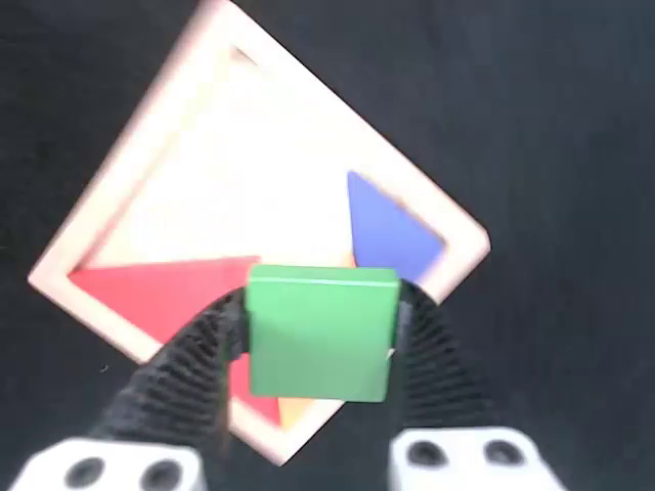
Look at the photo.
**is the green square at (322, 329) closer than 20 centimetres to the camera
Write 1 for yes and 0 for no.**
1

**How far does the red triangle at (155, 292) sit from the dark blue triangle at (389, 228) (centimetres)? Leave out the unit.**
9.0

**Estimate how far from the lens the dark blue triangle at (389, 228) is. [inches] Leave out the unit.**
6.8

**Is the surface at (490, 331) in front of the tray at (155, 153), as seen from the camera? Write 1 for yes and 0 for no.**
0

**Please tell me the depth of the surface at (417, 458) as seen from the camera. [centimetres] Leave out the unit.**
7.8

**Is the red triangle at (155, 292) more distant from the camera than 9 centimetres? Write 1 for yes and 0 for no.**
1

